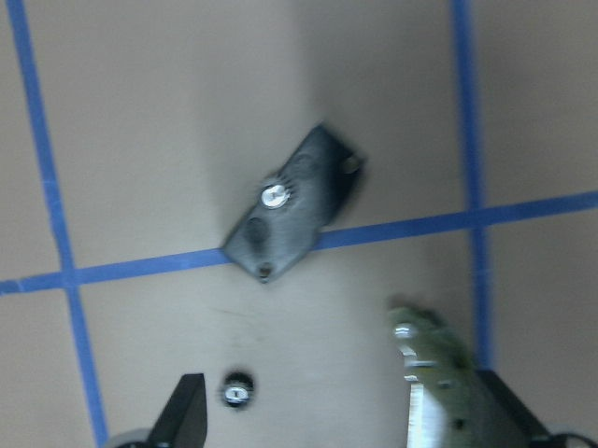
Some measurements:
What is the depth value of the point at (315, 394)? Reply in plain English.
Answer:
That's 288 mm.
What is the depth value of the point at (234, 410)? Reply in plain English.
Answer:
That's 289 mm.
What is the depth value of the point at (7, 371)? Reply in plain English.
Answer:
That's 287 mm.
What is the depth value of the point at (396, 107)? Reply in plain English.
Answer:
That's 263 mm.
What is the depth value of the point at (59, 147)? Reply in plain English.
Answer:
That's 269 mm.
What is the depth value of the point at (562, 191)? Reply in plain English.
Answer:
That's 268 mm.
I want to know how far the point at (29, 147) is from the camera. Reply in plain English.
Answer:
Around 269 mm.
